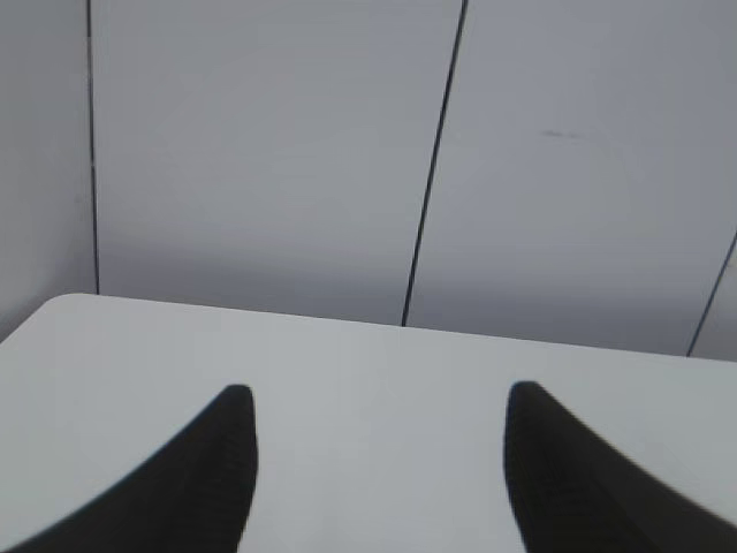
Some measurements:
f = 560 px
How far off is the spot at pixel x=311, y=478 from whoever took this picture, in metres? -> 0.401 metres
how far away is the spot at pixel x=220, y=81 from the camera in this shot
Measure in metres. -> 0.568 metres
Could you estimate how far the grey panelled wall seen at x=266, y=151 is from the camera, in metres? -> 0.595 metres
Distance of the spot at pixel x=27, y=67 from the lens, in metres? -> 0.507 metres
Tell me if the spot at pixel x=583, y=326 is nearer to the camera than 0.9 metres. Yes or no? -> Yes
